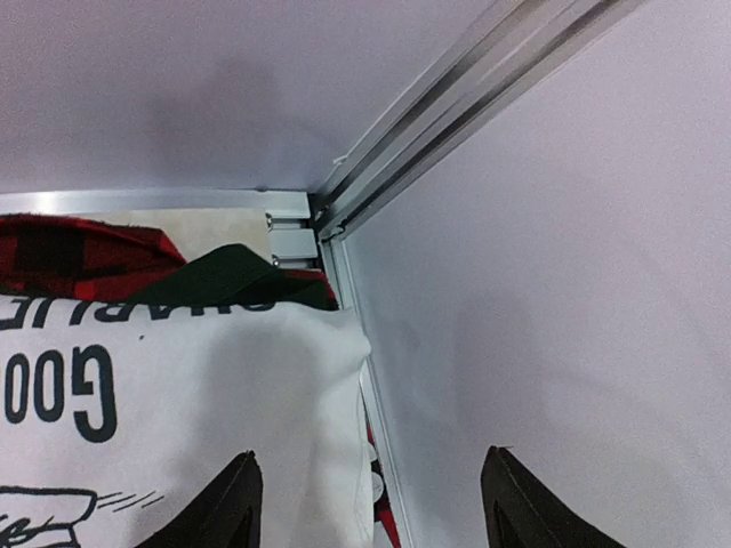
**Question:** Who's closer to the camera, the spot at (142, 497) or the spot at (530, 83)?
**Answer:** the spot at (142, 497)

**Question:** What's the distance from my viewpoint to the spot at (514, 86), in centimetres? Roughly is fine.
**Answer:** ~16 cm

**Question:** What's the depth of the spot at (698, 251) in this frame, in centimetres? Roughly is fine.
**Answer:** ~11 cm

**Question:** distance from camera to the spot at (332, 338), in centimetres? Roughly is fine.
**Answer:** ~14 cm

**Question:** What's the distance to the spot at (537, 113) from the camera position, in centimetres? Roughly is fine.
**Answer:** ~16 cm

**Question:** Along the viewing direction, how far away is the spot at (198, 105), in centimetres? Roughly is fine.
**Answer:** ~16 cm

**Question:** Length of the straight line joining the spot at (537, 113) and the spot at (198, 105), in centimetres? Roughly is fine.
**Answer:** ~16 cm

